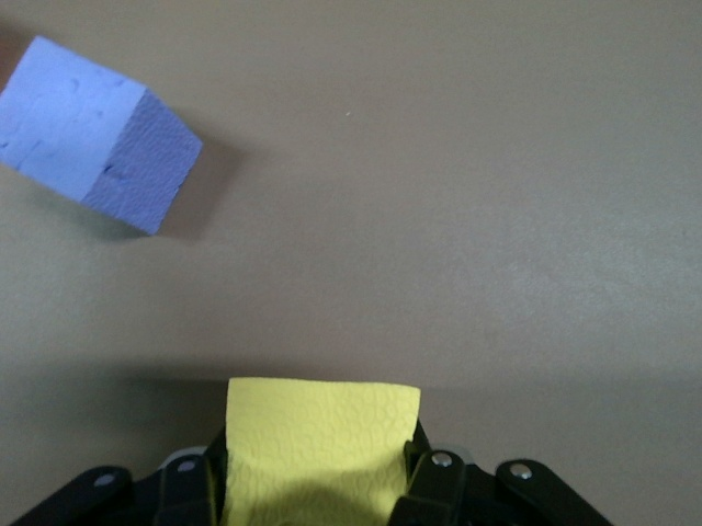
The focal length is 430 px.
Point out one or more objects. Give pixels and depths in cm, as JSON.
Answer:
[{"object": "yellow block", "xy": [319, 439], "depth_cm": 12.4}]

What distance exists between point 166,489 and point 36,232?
20.7cm

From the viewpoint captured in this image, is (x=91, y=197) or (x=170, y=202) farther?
(x=170, y=202)

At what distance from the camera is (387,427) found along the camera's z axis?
0.13 m

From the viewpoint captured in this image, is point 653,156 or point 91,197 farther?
point 653,156

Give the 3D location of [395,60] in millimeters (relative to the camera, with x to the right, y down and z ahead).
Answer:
(24, -116, 240)

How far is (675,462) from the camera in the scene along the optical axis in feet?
0.67

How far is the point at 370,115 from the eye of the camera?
9.33 inches

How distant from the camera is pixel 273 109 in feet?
0.79

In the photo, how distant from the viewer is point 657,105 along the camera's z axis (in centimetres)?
22.7

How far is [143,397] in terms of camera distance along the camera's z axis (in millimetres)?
224

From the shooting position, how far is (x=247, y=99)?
0.798ft

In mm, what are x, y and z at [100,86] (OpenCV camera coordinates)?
(-111, -78, 184)

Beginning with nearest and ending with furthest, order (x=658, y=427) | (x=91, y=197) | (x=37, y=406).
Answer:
(x=91, y=197) < (x=658, y=427) < (x=37, y=406)

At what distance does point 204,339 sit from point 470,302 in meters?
0.14

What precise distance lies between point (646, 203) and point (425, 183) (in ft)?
0.38

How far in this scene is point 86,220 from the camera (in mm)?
239

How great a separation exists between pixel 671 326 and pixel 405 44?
20.6 centimetres
